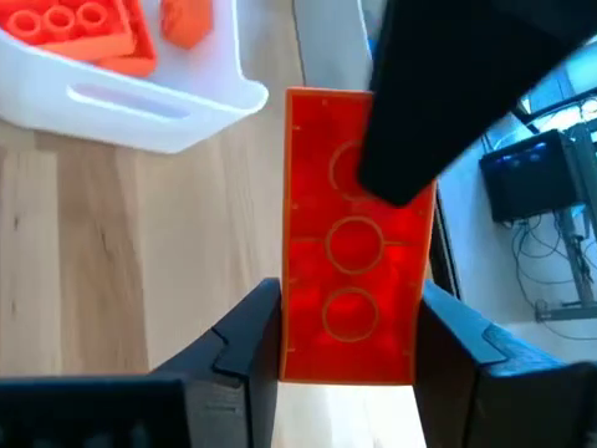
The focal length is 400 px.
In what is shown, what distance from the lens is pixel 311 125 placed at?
8.1 cm

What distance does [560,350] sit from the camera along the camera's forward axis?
263.7cm

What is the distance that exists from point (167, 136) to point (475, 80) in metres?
0.207

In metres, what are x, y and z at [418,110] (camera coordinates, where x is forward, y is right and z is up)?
(0.070, 0.021, 0.020)

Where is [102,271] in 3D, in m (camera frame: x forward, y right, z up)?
(0.222, -0.108, -0.026)

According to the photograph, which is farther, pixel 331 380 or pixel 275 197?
pixel 275 197

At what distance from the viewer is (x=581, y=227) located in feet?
8.499

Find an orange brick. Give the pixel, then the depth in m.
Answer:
(353, 237), 0.084 m

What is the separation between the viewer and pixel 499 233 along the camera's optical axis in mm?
2569

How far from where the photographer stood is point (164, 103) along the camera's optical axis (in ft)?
0.654

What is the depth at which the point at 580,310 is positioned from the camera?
97.67 inches

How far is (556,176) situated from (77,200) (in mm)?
2700

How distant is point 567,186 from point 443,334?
2.718 meters

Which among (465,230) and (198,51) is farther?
(465,230)

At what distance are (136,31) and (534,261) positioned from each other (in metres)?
2.943

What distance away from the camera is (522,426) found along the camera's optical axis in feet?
0.166

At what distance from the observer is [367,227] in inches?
3.30

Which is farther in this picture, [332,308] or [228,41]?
[228,41]
